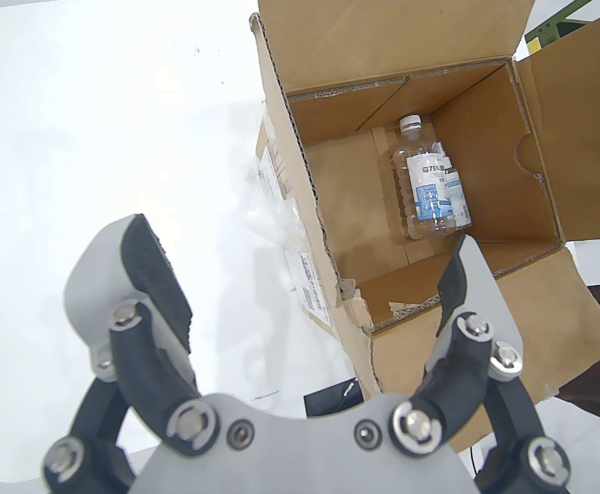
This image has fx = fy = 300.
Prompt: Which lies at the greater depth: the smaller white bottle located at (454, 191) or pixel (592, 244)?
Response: Pixel (592, 244).

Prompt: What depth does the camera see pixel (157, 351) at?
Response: Approximately 3.1 inches.

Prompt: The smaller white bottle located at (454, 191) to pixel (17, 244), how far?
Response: Approximately 23.1 inches.

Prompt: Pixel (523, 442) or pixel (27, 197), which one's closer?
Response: Pixel (523, 442).

